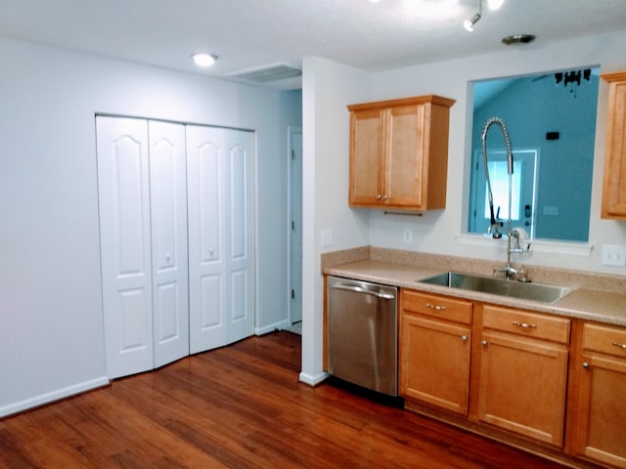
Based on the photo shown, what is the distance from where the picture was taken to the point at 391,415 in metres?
3.15

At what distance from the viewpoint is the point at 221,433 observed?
2904mm

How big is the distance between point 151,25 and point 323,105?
1284 mm

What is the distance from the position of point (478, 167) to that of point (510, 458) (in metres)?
5.01

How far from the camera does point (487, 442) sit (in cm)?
283

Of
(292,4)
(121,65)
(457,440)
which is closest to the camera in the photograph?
(292,4)

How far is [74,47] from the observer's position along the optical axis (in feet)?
10.3

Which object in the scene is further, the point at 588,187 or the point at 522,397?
the point at 588,187

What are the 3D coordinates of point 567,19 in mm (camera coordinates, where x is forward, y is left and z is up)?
(2506, -1362, 1153)

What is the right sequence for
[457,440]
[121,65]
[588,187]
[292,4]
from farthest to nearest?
[588,187]
[121,65]
[457,440]
[292,4]

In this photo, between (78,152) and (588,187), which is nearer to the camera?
(78,152)

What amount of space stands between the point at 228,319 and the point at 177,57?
234cm

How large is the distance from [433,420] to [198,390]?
67.1 inches

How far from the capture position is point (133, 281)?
3.68 m

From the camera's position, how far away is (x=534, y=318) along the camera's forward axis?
8.45ft

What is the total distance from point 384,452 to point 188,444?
1.16 m

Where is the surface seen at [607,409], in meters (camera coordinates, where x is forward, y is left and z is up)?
(2.38, -1.50, -0.89)

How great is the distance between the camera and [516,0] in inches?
87.5

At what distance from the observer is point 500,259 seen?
329 centimetres

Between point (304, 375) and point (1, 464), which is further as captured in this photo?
point (304, 375)

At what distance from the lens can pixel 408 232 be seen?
3777 mm

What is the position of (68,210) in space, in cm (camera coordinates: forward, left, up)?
(327, 170, 17)

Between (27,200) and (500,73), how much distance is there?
3.28 m
